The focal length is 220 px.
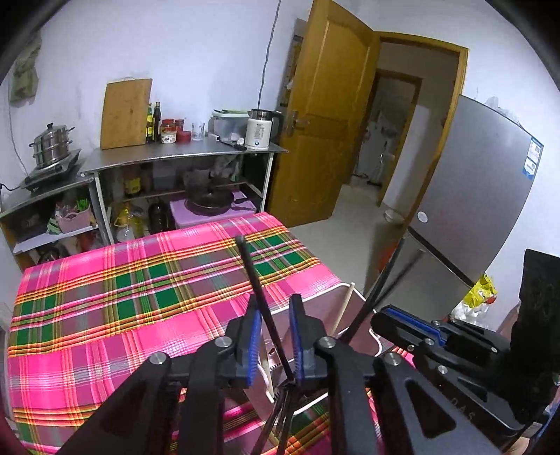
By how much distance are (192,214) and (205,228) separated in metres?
0.809

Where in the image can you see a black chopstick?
(257, 291)

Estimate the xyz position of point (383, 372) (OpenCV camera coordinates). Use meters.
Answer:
(0.037, 0.044, 0.059)

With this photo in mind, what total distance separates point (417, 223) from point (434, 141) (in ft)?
6.266

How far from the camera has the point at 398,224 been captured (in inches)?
96.43

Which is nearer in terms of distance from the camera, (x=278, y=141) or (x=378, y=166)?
(x=278, y=141)

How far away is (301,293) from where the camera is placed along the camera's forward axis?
16.22 inches

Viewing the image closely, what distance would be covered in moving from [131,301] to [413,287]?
4.038ft

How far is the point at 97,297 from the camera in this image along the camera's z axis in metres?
0.291

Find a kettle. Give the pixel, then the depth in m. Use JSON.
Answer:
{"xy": [261, 131], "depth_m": 1.090}

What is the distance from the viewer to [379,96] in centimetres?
255.8

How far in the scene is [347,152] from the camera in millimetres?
1740

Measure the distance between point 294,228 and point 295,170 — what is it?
1.810ft

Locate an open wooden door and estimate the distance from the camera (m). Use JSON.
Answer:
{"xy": [326, 123], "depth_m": 1.393}

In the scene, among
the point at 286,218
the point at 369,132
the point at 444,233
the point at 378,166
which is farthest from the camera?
the point at 378,166

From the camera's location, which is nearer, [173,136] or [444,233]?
[444,233]

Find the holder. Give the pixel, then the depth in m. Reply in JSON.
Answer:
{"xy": [353, 301], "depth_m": 0.250}

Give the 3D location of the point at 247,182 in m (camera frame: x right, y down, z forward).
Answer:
(-0.225, -0.470, 1.555)

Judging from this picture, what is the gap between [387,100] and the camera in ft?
8.088

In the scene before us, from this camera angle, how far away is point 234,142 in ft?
3.980

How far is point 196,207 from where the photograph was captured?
123.7 centimetres

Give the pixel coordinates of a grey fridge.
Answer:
(480, 210)
